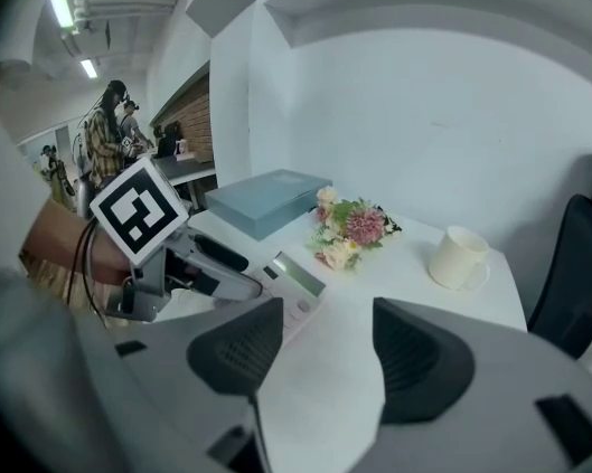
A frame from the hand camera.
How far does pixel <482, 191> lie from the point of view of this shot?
27.7 cm
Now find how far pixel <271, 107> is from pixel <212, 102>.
39.3 cm
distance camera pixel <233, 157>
70.5 cm
